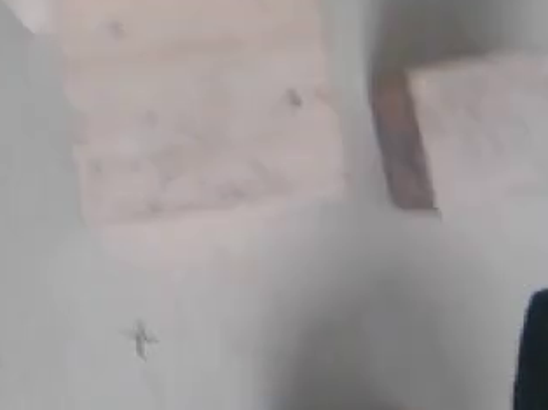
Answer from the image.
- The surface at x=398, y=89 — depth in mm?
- 230 mm.
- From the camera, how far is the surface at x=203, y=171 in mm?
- 180 mm.
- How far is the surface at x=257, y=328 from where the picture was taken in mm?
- 263 mm.
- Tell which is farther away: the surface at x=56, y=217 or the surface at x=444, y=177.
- The surface at x=56, y=217.
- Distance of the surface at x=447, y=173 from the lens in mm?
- 218 mm.
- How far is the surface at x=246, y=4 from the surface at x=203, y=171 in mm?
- 37 mm.
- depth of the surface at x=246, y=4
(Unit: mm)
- 180 mm.
